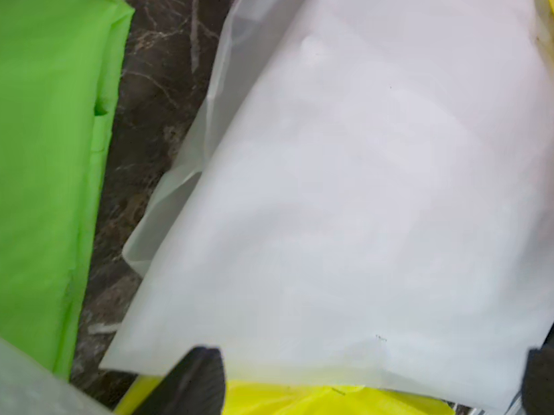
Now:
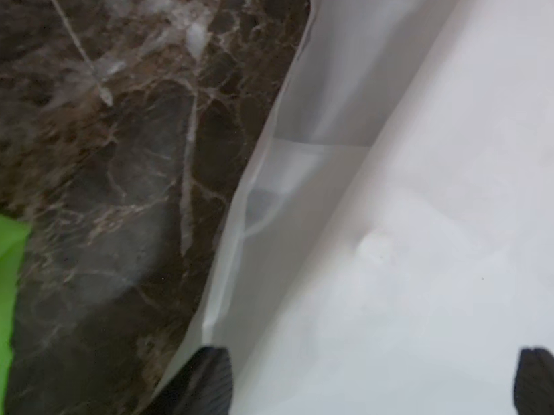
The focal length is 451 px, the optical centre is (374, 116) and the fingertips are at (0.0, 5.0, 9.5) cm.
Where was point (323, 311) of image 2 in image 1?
[281, 84]
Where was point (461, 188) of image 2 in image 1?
[374, 22]
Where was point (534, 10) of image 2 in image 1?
out of view
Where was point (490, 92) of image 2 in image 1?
out of view
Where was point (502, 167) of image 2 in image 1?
[401, 14]
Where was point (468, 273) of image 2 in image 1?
[380, 85]
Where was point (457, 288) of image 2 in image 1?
[372, 94]
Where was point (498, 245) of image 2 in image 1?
[406, 72]
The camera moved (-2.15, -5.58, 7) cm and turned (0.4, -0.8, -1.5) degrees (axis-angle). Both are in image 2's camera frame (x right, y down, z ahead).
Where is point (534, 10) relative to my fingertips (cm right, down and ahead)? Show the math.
Same point in image 1: out of view, so can't triangulate
Depth ≈ 13.9 cm
Right of the camera ≈ 5.0 cm
Down from the camera ≈ -3.1 cm
Offset = (right, down, depth) - fingertips = (5.0, -3.1, 13.9) - (0.0, 5.0, 9.5) = (5.0, -8.1, 4.4) cm
Between the fingers? no
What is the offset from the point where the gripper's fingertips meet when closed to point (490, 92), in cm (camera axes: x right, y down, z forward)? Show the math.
Same point in image 1: out of view, so can't triangulate
Depth ≈ 13.3 cm
Right of the camera = (x - centre x) * depth / focal length = (490 - 374) * 13.3 / 451 = 3.4 cm
Down from the camera = (y - centre y) * depth / focal length = (92 - 116) * 13.3 / 451 = -0.7 cm
Offset = (right, down, depth) - fingertips = (3.4, -0.7, 13.3) - (0.0, 5.0, 9.5) = (3.4, -5.7, 3.8) cm
Between the fingers? no
